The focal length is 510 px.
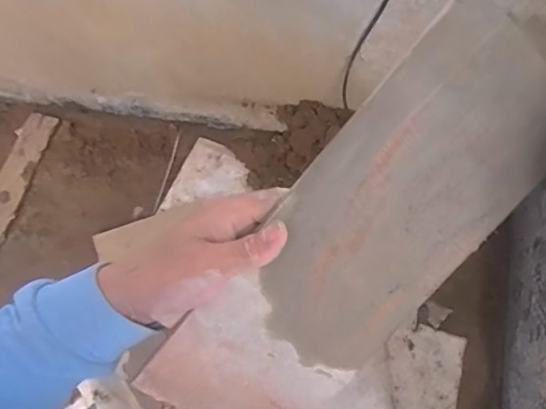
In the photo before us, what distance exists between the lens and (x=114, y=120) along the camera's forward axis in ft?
6.00

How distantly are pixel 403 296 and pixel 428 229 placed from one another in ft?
0.18

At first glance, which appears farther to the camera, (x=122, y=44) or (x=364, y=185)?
(x=122, y=44)

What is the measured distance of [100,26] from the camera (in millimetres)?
1564

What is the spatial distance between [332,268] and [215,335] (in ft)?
0.31

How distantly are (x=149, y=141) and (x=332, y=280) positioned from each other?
153.9 centimetres

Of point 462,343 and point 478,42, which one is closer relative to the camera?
point 478,42

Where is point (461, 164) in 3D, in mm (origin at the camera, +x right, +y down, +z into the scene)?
(127, -27, 331)

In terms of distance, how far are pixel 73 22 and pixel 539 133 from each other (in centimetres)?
151.1

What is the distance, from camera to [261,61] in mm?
1500

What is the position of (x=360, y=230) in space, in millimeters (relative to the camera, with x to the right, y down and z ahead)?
(61, 18, 342)

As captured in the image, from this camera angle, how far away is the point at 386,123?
320mm

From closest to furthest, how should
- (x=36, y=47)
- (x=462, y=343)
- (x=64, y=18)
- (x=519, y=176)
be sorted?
1. (x=519, y=176)
2. (x=462, y=343)
3. (x=64, y=18)
4. (x=36, y=47)

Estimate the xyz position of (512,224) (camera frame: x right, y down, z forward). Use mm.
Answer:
(652, 55, 1305)

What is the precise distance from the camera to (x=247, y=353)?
369 millimetres

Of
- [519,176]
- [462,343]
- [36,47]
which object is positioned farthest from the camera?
[36,47]

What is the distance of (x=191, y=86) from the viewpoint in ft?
5.49

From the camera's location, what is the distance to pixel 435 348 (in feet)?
4.38

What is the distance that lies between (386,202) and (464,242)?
0.214 feet

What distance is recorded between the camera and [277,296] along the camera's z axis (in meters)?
0.35

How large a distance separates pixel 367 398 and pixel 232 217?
3.691 ft

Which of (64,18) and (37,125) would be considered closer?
(64,18)

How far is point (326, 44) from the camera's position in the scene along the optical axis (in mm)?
1364
